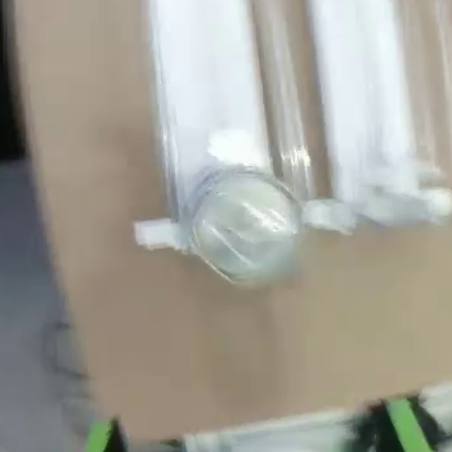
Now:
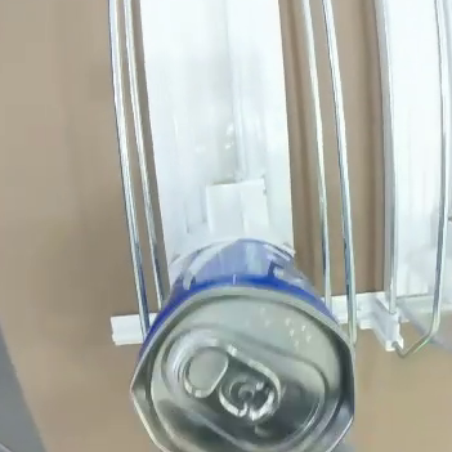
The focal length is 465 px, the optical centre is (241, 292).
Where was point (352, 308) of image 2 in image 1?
[313, 209]
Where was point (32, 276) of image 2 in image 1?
[79, 199]
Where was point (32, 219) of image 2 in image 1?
[81, 156]
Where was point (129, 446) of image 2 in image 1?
[149, 340]
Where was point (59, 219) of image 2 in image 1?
[101, 155]
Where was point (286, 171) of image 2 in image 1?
[258, 113]
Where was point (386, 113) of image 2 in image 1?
[325, 72]
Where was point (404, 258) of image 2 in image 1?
[348, 171]
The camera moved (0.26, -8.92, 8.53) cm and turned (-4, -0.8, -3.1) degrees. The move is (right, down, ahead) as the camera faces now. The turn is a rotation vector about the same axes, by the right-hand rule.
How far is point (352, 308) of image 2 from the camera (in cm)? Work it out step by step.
In image 1: (313, 209)
Lens distortion: small
With the camera's turn undone = (313, 209) rotated by (4, 0.8, 3.1) degrees = (326, 179)
Parallax in y = 179 − 308 = -129 px
Pixels from centre = 179 − 292 = -113 px
Depth = (focal length × move down − pixels from centre × move ahead) ÷ parallax = (465 × (-8.92) − (-113) × 8.53) ÷ (-129) = (-4147.8 − (-963.89)) ÷ (-129) = -3183.91 ÷ (-129) = 24.7 cm
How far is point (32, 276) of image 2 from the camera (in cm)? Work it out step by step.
In image 1: (79, 199)
Lens distortion: too large to triangulate
Depth by eye ≈ 23.6 cm
